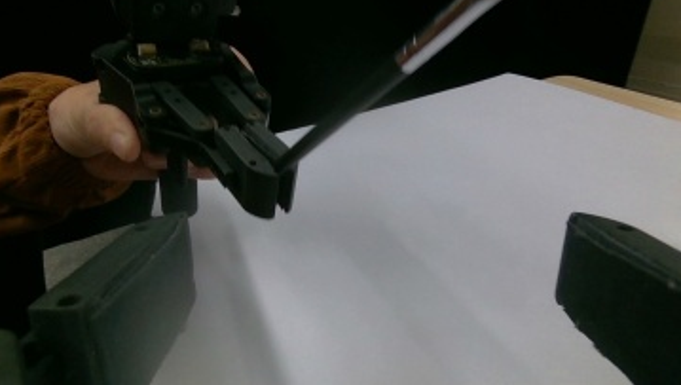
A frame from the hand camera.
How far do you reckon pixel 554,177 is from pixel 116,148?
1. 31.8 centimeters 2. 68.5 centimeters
1.
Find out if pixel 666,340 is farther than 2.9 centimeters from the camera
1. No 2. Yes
2.
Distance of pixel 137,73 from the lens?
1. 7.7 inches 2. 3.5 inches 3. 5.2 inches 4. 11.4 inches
1.
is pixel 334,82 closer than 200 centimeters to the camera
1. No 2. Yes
2.
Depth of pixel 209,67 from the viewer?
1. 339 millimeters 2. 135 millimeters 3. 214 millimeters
3.
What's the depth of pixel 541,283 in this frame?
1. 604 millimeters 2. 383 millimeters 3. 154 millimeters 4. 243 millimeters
4.
